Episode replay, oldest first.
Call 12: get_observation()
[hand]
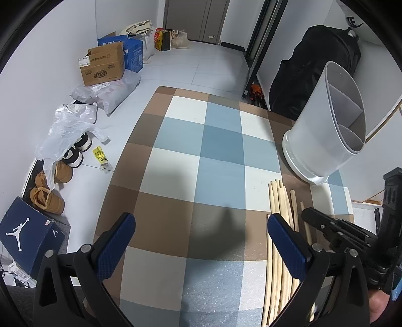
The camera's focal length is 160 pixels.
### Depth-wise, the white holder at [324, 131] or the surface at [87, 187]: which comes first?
The white holder at [324, 131]

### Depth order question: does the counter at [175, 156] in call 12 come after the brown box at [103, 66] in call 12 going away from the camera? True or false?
False

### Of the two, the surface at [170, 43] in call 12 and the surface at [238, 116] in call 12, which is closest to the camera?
The surface at [238, 116] in call 12

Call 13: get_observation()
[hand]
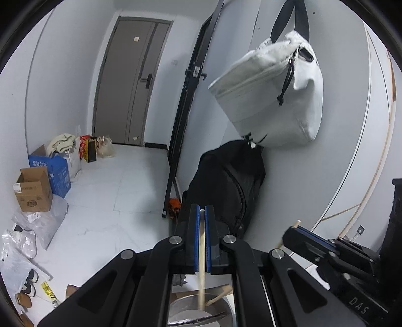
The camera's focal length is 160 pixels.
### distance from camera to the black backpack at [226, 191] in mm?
Roughly 361 millimeters

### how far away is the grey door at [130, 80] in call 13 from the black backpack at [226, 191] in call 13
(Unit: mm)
Roughly 2185 millimeters

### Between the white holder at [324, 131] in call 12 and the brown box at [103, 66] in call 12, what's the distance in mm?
Roughly 1028 millimeters

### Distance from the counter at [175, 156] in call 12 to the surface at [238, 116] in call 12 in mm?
Roughly 146 millimeters

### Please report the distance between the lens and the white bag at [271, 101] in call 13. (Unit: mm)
Roughly 224 millimeters

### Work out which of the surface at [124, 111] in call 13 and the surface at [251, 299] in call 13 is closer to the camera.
The surface at [251, 299] in call 13

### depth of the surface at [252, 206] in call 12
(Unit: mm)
Roughly 182 millimeters

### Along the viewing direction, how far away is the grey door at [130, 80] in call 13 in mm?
Roughly 1747 millimeters

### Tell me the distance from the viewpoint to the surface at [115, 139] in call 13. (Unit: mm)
Roughly 2115 millimeters

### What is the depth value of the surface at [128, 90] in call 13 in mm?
Roughly 1809 millimeters

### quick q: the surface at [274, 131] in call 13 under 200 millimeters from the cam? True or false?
False

